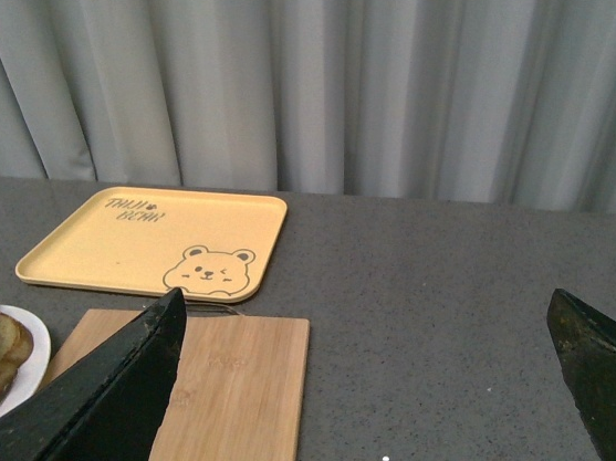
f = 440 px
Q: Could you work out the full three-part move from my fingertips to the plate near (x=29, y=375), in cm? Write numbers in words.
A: twenty-seven centimetres left; twenty-six centimetres down; eighteen centimetres forward
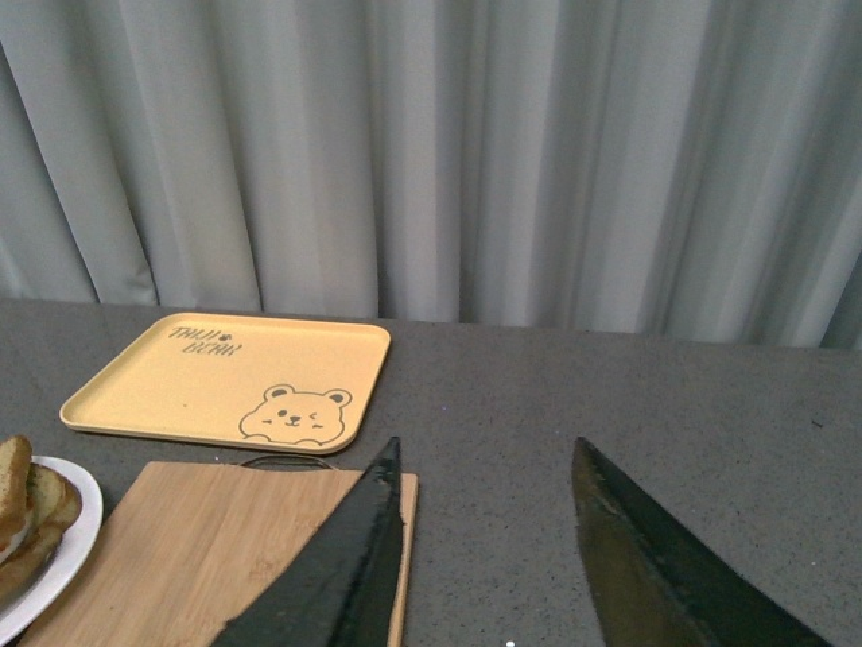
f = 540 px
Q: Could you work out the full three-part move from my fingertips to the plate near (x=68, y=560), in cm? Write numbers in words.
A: twenty-seven centimetres left; twenty-six centimetres down; seventeen centimetres forward
